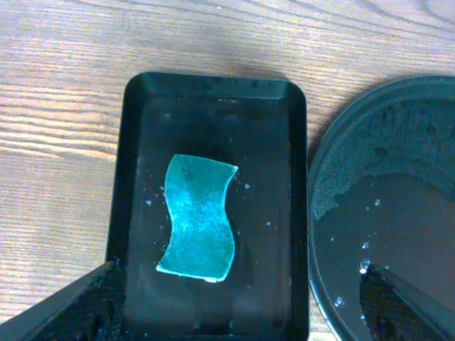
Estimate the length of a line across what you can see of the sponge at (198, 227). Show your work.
Actual size ≈ 11.5 cm
Endpoints: (194, 278), (204, 157)
Apparent size = √((204 - 194)² + (278 - 157)²) = 121 px
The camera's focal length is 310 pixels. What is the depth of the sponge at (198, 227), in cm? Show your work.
Depth = focal length × actual size / apparent size = 310 × 11.5 / 121 = 29.5 cm
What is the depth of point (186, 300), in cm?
30.7
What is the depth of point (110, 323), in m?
0.089
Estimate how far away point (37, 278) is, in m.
0.302
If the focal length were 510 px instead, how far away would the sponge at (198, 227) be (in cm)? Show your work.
Depth = focal length × actual size / apparent size = 510 × 11.5 / 121 = 48.5 cm
